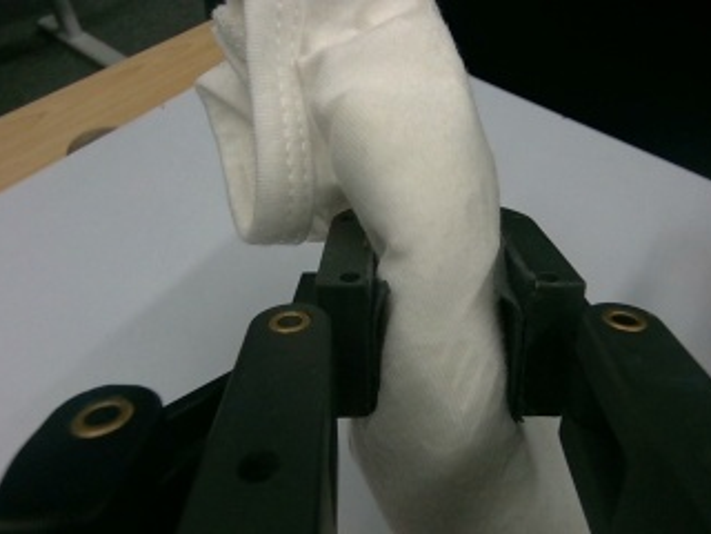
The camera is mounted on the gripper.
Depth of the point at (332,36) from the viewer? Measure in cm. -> The range from the camera to the point at (332,36) is 9.8 cm.
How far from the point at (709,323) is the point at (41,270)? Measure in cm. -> The segment joining the point at (41,270) and the point at (709,323) has a length of 39.5 cm.
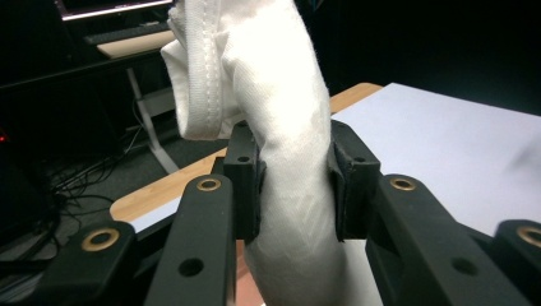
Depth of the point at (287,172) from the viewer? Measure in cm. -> The range from the camera to the point at (287,172) is 8.8 cm.
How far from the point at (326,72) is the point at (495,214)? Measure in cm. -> The segment joining the point at (495,214) and the point at (326,72) has a length of 148.4 cm.
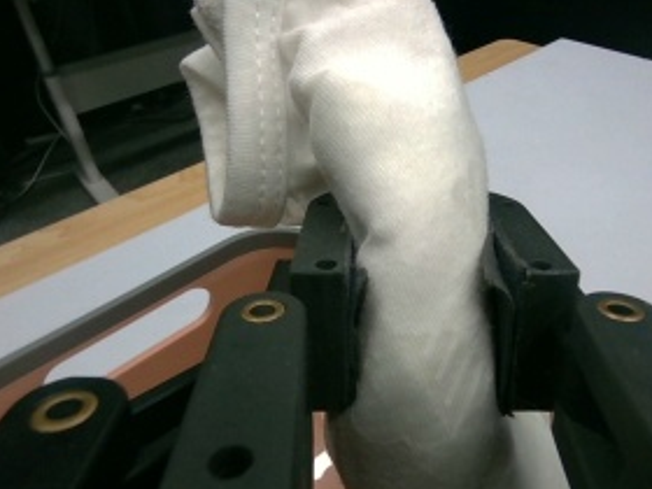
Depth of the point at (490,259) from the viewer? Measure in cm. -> The range from the camera to the point at (490,259) is 9.2 cm.
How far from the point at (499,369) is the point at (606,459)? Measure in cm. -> The segment joining the point at (606,459) and the point at (499,369) has a length of 2.3 cm.
